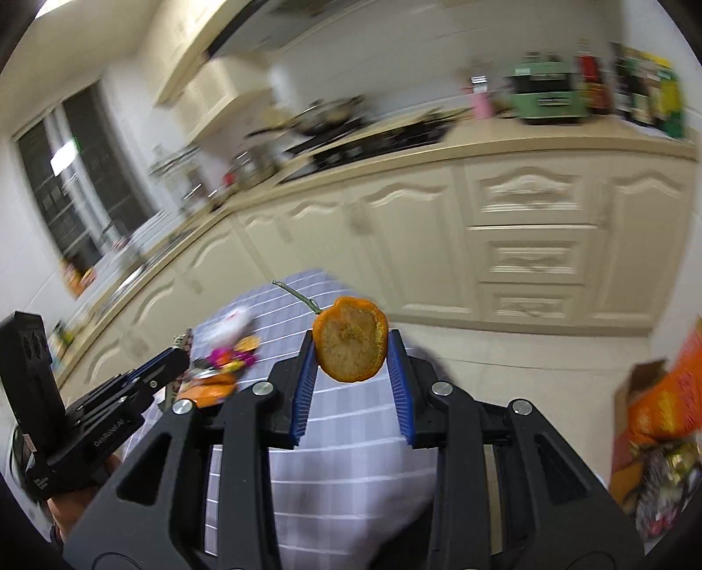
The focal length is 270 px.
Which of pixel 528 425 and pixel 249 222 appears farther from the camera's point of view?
pixel 249 222

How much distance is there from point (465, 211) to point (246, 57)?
1.495 m

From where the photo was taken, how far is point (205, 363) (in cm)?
37.4

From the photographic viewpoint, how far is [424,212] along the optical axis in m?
0.821

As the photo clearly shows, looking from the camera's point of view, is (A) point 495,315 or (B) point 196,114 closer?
(A) point 495,315

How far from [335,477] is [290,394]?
19.9 centimetres

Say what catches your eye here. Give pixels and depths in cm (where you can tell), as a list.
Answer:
- cardboard box (640, 381)
- orange peel (350, 344): 12.2 cm

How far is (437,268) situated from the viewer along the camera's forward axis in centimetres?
94.2

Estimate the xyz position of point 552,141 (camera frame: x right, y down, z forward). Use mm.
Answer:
(488, -316, 474)

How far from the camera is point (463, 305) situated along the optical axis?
99.6 cm

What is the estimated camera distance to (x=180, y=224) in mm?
1638

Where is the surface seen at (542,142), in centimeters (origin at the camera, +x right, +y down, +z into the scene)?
(46.6, -31.7, 49.1)

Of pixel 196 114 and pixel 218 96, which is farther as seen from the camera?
pixel 196 114

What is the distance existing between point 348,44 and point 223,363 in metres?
1.400

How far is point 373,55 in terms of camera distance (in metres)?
0.979

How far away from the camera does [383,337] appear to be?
0.394 feet

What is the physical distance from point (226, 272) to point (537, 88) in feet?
5.191

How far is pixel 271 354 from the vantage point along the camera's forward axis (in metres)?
0.386
